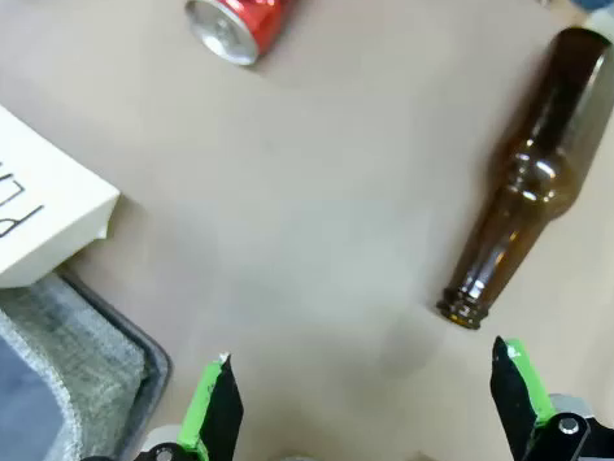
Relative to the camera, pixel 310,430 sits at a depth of 20.6cm.
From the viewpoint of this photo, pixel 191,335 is 21.4cm away.
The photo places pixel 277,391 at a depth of 20.7cm.
